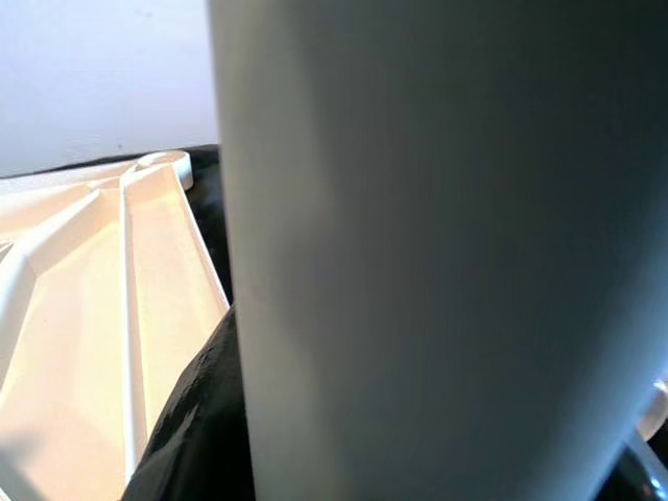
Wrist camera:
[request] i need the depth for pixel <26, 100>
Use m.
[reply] 0.556 meters, roughly.
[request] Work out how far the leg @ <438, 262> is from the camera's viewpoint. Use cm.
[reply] The camera is 5.2 centimeters from the leg @ <438, 262>.
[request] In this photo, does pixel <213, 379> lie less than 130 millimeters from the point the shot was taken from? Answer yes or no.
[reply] Yes
